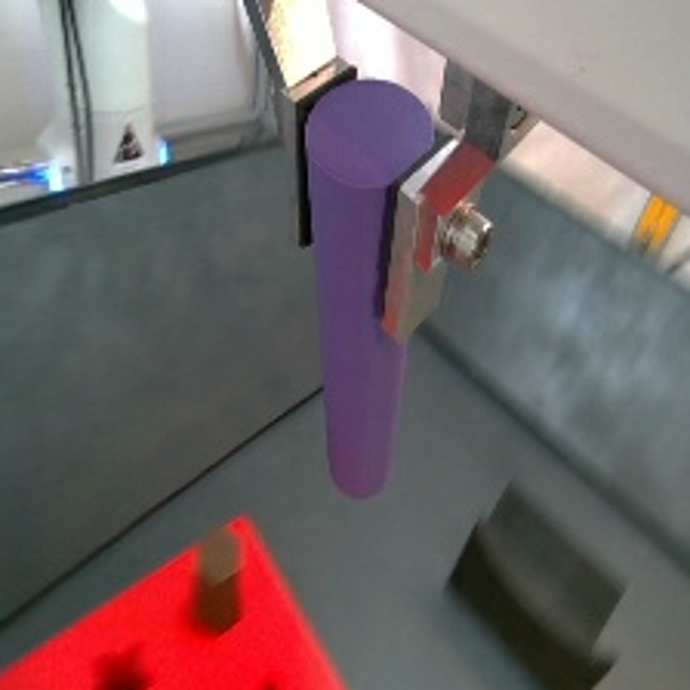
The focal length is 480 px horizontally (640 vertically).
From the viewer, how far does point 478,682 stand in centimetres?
39.5

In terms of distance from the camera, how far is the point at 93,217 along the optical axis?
1.327 ft

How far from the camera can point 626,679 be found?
42.5cm

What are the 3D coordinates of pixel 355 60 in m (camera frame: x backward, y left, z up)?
(-0.906, -0.020, 0.398)

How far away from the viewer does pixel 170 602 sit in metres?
0.330

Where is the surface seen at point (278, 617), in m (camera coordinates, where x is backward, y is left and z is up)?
(-0.340, 0.047, -0.147)

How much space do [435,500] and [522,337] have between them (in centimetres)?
21.8

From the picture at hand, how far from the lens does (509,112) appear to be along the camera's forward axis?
9.7cm

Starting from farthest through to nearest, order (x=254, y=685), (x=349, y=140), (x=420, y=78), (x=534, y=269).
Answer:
(x=420, y=78), (x=534, y=269), (x=254, y=685), (x=349, y=140)

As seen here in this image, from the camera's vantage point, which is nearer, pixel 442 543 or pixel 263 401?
pixel 442 543

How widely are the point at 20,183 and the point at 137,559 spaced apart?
421 millimetres

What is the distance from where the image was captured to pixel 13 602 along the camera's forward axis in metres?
0.346

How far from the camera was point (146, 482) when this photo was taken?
41.7 cm

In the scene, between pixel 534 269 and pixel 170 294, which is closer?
pixel 170 294

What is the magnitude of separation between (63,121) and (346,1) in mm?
546

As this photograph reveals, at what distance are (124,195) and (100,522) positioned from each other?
8.39 inches

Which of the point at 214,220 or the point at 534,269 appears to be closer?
the point at 214,220

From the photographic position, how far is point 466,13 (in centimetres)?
7.2

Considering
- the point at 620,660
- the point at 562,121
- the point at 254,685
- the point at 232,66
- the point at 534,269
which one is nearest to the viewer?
the point at 562,121

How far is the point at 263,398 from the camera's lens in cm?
50.3

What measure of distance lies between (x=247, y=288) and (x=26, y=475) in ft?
0.770

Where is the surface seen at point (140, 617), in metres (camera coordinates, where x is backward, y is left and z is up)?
(-0.320, 0.140, -0.140)

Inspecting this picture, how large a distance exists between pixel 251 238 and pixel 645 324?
46.4 cm
